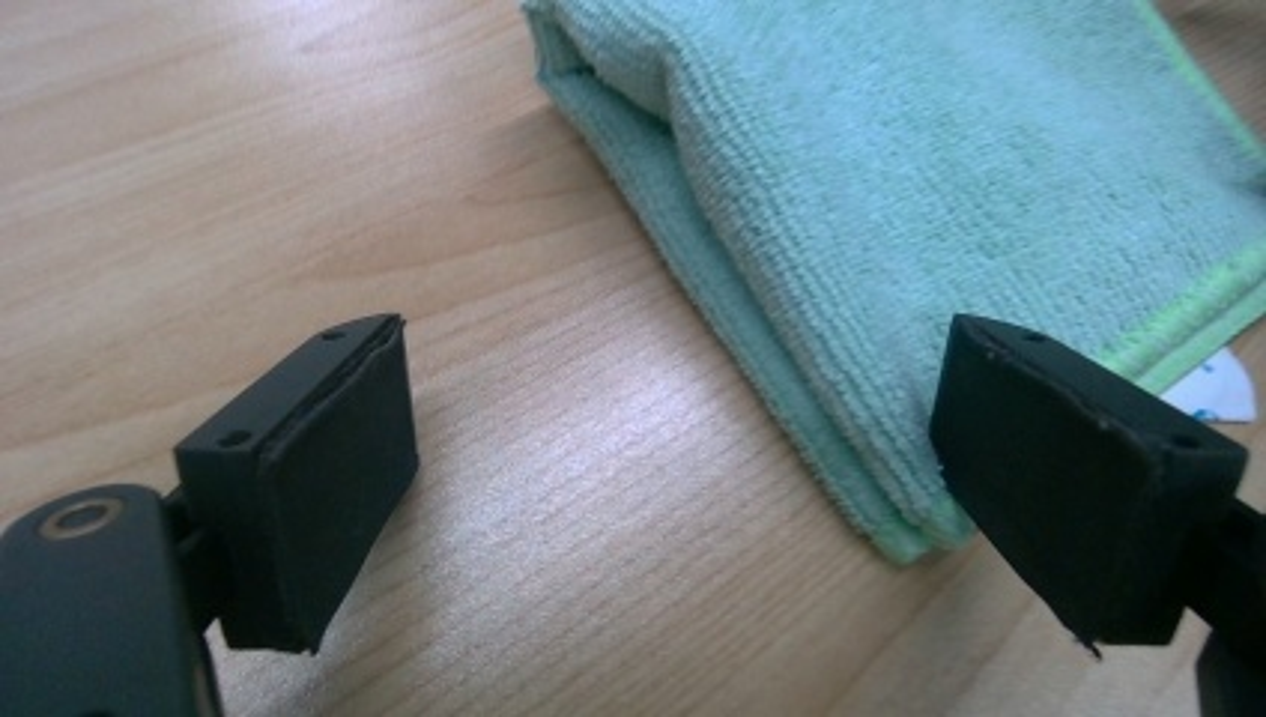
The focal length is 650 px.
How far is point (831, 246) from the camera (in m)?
0.097
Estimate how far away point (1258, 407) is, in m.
0.121
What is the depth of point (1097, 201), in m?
0.121
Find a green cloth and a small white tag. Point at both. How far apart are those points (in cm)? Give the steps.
Green cloth: pixel (894, 165), depth ≈ 10.6 cm
Small white tag: pixel (1210, 395), depth ≈ 11.8 cm
Gap across the image ≈ 7.4 cm
Depth gap = 11.8 - 10.6 = 1.2 cm
Distance = √(gap across the image² + depth gap²) = √(7.4² + 1.2²) = 7.5 cm
